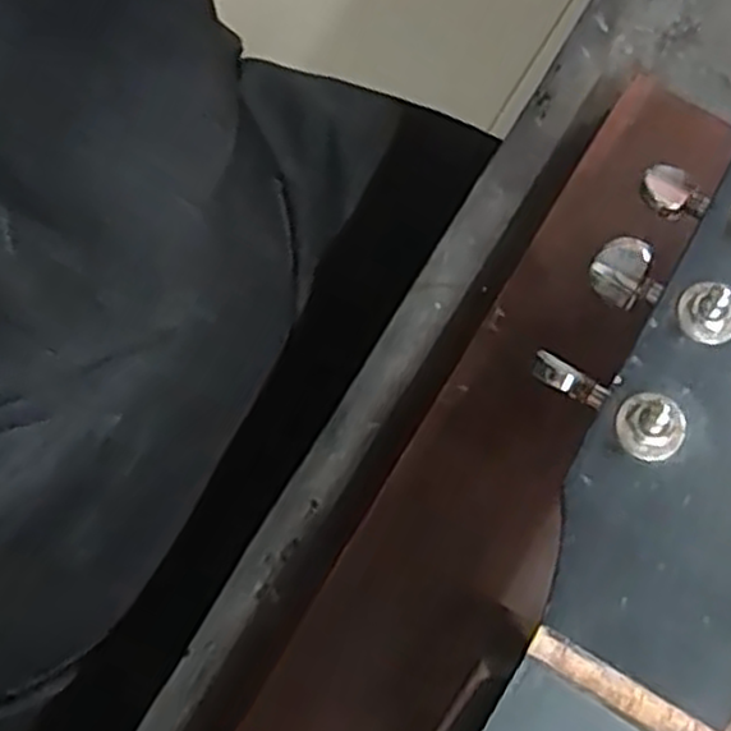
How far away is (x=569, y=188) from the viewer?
11.72 inches

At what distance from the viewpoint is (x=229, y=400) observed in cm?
42.5

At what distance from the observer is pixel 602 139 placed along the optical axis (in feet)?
0.98

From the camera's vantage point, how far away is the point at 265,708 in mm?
293

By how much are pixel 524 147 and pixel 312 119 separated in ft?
0.66

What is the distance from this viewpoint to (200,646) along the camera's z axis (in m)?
0.34

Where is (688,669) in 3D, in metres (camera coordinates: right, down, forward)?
(0.066, 0.062, 0.180)

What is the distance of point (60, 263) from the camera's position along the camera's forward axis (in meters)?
0.26

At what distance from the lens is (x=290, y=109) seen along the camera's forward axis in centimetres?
51.0

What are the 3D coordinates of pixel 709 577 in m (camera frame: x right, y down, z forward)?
(0.074, 0.045, 0.186)

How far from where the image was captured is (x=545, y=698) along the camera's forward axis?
18.0cm

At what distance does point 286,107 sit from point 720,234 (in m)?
0.34

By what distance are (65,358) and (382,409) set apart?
0.353 ft

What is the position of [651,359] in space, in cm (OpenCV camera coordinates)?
(6.7, -0.1, 20.6)

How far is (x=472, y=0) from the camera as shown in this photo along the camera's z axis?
1.36 meters
